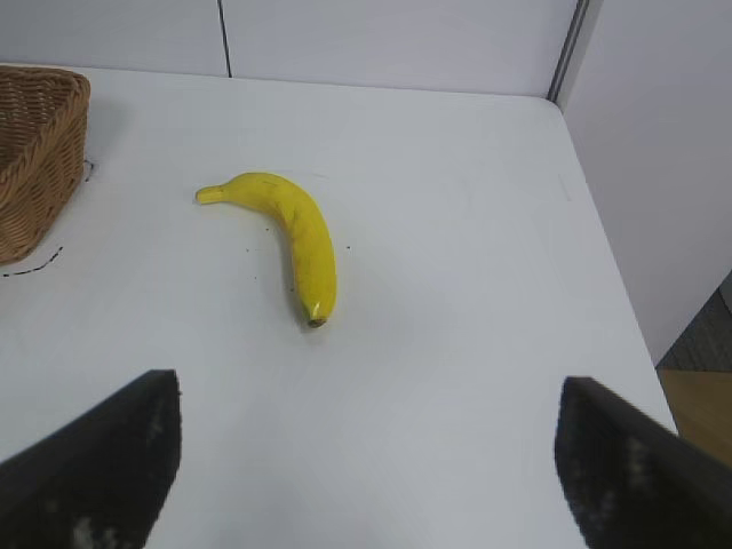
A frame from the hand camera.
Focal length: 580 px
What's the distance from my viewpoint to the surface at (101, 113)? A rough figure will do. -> 641 mm
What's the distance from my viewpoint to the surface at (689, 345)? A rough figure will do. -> 1325 mm
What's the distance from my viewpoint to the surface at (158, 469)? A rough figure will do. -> 110 mm
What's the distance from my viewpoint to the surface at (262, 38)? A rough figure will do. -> 675 mm
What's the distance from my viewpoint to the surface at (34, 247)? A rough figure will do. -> 496 mm
